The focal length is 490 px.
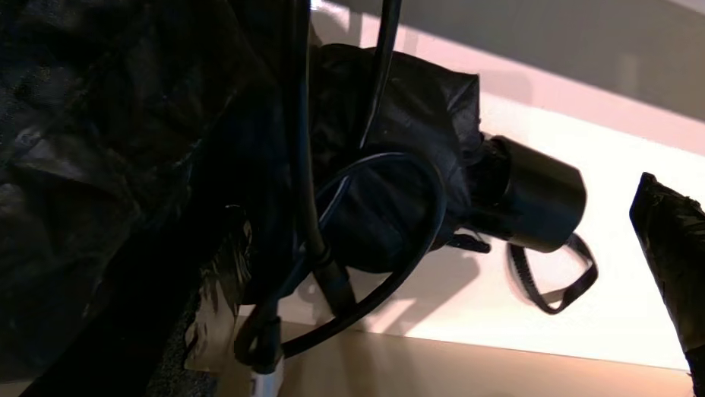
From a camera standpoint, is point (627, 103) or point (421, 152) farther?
point (627, 103)

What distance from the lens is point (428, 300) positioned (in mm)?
223

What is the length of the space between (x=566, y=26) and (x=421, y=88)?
0.267 ft

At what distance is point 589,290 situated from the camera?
0.232 metres

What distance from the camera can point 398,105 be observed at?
14.9 cm

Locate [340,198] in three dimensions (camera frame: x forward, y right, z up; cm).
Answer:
(14.3, -0.3, 0.0)

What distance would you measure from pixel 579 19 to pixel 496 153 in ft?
0.226

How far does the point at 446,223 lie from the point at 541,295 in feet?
0.333

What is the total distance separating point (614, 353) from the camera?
0.246 m

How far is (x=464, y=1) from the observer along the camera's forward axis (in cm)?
18.2

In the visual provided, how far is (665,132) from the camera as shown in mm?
210

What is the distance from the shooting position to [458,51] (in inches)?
7.42

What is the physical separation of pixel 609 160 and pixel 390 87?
123 mm

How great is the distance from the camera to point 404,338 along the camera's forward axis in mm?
225

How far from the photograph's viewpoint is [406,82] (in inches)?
6.01

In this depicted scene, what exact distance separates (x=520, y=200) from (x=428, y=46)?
68 mm

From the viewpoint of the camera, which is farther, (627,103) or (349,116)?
(627,103)

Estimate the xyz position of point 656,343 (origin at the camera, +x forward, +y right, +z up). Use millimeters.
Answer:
(249, 168, -80)

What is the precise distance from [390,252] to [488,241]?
80 millimetres

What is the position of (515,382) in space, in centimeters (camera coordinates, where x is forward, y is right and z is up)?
(21.2, 7.4, -8.3)

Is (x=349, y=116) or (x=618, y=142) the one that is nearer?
(x=349, y=116)
